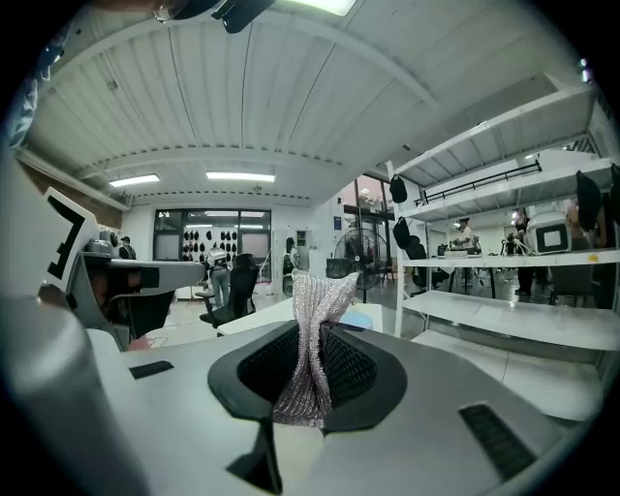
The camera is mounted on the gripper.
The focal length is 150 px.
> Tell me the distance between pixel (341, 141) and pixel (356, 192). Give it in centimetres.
approx. 342.0 centimetres
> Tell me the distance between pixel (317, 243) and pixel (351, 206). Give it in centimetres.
approx. 205.1 centimetres
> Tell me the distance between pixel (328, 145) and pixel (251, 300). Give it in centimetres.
approx. 254.3 centimetres
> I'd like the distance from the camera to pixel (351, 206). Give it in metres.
approx. 5.017 metres
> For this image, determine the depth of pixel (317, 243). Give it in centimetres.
approx. 415.7 centimetres
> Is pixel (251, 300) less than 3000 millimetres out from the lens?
yes
